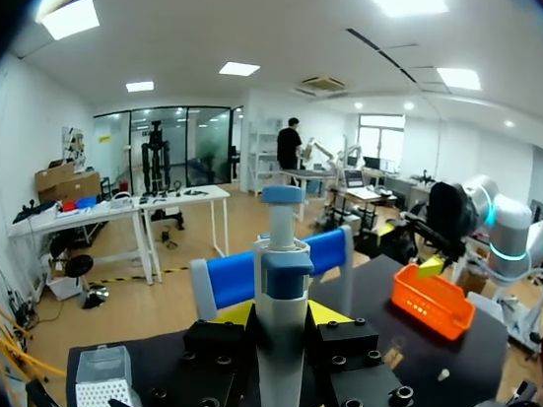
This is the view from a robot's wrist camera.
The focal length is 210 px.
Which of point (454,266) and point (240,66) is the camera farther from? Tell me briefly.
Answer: I'd go with point (240,66).
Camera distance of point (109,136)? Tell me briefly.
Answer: It's 402 centimetres away.
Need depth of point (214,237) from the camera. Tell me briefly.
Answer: It's roughly 233 centimetres from the lens.
